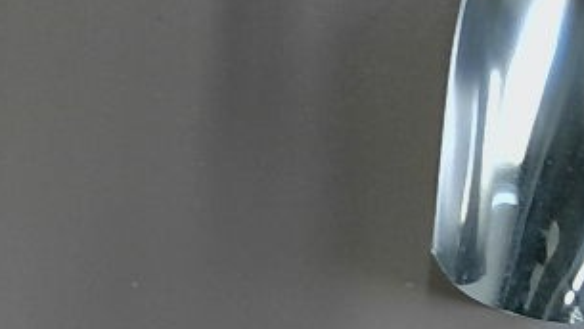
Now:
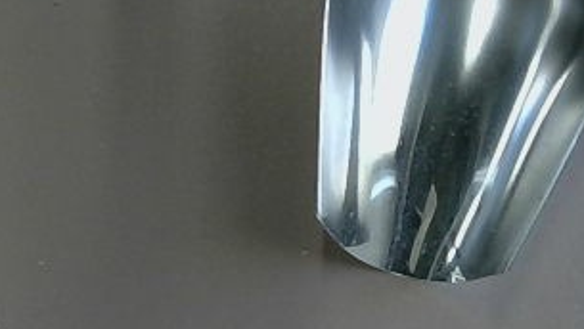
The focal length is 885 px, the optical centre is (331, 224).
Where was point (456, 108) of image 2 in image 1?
[583, 143]
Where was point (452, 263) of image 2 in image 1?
[571, 304]
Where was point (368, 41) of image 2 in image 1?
[495, 68]
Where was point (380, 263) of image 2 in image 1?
[491, 300]
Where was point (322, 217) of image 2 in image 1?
[437, 251]
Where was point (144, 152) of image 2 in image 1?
[246, 173]
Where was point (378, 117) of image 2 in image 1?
[500, 150]
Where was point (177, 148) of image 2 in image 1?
[280, 170]
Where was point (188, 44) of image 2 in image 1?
[296, 63]
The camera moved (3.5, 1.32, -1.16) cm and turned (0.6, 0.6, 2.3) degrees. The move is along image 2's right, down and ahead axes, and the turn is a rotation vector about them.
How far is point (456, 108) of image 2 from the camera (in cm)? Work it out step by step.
Match in image 1: (583, 143)
Lens distortion: small
Corrected for the turn = (583, 143) rotated by (-0.6, -0.6, -2.3) degrees = (570, 143)
Parallax in x = 570 − 456 = 114 px
Pixels from centre = 570 − 331 = 239 px
Depth = (focal length × move right − pixels from centre × move ahead) / parallax = (885 × 3.5 − 239 × (-1.16)) / 114 = (3097.5 − (-277.24)) / 114 = 3374.74 / 114 = 29.6 cm
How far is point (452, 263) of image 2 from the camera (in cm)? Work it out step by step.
Match in image 1: (571, 304)
Lens distortion: small
Corrected for the turn = (571, 304) rotated by (-0.6, -0.6, -2.3) degrees = (564, 304)
Parallax in x = 564 − 452 = 112 px
Pixels from centre = 564 − 331 = 233 px
Depth = (focal length × move right − pixels from centre × move ahead) / parallax = (885 × 3.5 − 233 × (-1.16)) / 112 = (3097.5 − (-270.28)) / 112 = 3367.78 / 112 = 30.1 cm
